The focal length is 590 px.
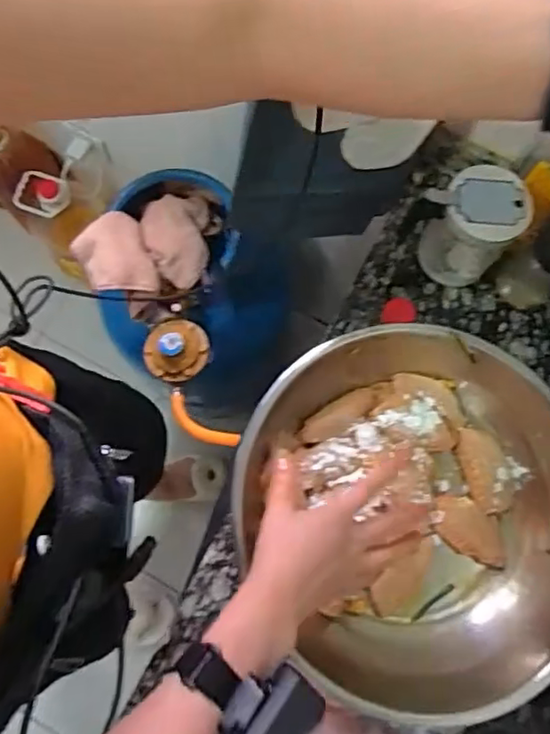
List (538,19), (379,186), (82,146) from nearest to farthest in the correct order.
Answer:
(538,19) → (379,186) → (82,146)

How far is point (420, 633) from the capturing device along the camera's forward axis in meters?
0.53

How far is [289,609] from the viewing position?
439mm

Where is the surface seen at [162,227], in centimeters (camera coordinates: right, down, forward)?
(-15.0, -18.9, 77.5)

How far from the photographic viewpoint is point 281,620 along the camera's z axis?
435 mm

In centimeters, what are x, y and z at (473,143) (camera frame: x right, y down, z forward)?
(21.8, -24.7, 61.8)

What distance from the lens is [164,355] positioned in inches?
30.48

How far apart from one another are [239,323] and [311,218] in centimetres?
25.9

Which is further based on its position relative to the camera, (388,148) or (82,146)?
(82,146)

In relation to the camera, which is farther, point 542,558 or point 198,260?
point 198,260

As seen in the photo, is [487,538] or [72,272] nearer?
[487,538]

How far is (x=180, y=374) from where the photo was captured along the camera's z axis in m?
0.78

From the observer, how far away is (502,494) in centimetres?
57.1

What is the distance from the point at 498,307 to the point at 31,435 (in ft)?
1.57

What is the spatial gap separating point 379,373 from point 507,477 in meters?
0.16

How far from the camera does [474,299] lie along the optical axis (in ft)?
2.09

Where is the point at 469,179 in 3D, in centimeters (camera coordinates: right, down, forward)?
(18.3, -17.6, 53.1)

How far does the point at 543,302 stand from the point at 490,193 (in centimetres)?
16.3

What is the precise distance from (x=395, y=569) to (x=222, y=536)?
0.16 meters

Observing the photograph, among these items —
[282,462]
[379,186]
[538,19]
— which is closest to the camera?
[538,19]

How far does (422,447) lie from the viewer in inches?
22.66

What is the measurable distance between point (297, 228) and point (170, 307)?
0.20 meters

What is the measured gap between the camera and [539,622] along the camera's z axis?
20.74 inches
